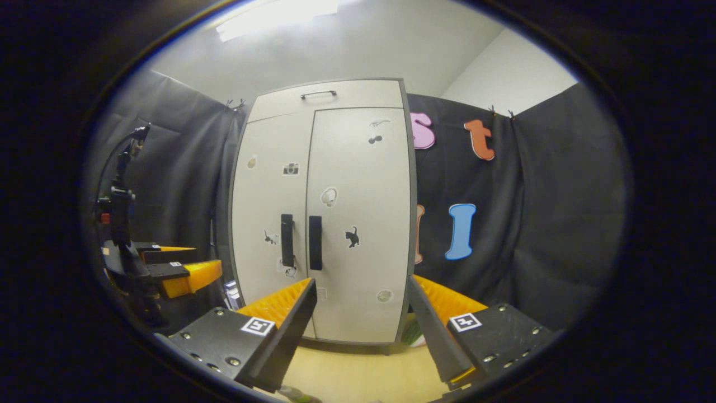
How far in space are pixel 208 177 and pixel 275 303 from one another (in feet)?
3.207

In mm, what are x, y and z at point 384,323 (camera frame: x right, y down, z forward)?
(77, 397, 422)

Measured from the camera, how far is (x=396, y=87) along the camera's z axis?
44.8cm

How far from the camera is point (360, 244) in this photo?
1.421ft

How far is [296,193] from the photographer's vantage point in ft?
1.480

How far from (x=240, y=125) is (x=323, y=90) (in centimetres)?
68.1

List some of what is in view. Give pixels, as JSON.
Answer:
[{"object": "cabled stand", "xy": [120, 196]}]

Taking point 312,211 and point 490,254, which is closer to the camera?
point 312,211

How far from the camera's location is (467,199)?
77.0 centimetres

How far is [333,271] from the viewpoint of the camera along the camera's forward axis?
1.434 ft

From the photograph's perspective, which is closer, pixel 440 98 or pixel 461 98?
pixel 440 98

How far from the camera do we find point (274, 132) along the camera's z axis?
46.0cm

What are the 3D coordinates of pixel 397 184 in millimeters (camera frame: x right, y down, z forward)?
(97, -58, 430)

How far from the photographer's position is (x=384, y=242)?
0.428 metres

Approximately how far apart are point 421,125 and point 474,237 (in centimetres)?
70.1

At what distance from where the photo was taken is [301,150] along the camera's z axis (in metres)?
0.454

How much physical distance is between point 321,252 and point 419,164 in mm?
618

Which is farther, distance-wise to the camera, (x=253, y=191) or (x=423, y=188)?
(x=423, y=188)
